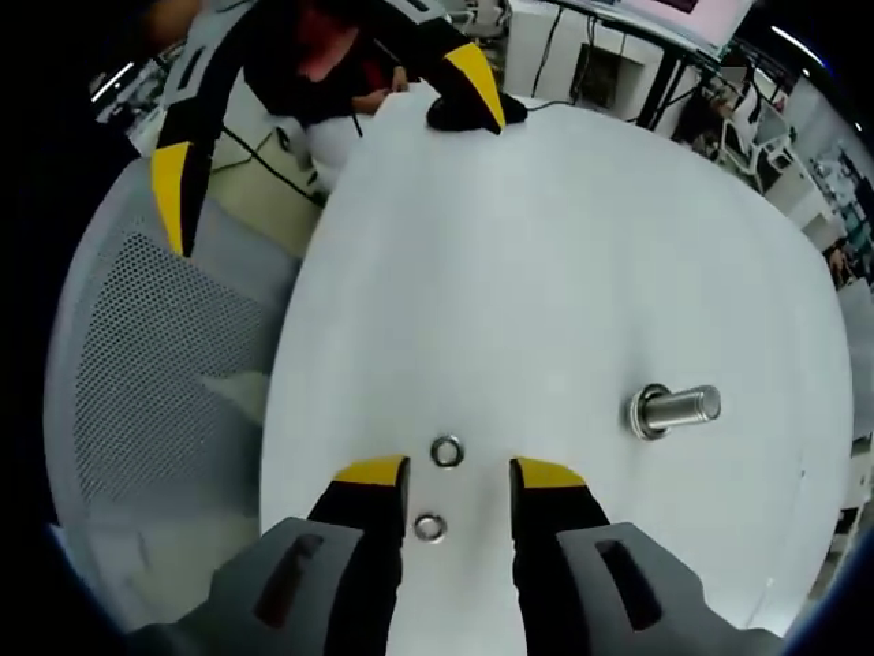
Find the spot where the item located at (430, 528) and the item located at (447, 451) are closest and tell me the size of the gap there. 2.7 centimetres
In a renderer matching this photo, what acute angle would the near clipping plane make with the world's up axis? 70°
